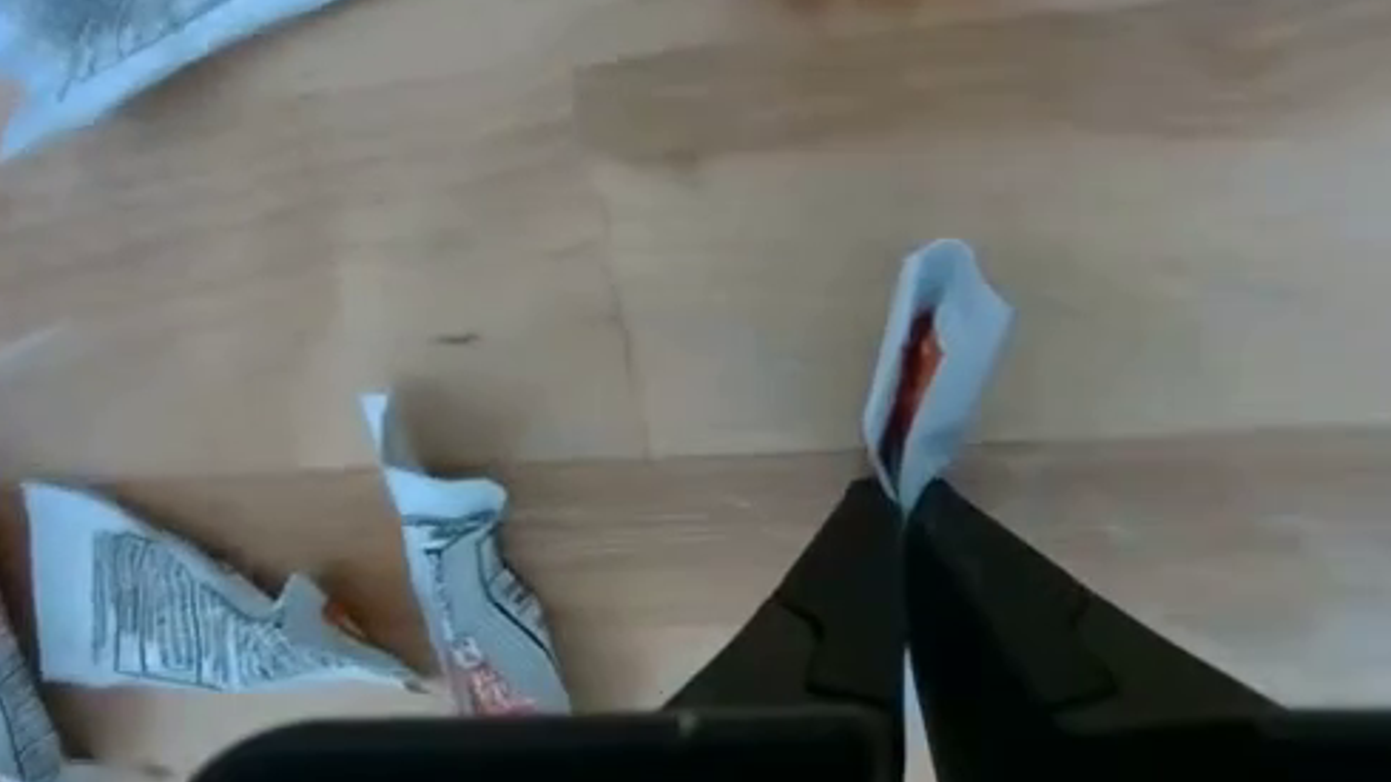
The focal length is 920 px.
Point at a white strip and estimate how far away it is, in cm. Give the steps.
Location: (905, 462)
Opposite edges: (878, 360), (981, 395)
Size in the image = sqrt((981 - 878)**2 + (395 - 360)**2) = 109 px
Physical size ~ 1.2 cm
Depth = focal length * physical size / size in the image = 920 * 1.2 / 109 = 10.1 cm
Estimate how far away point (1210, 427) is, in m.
0.10
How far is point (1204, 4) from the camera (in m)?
0.09
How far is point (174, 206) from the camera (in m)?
0.11
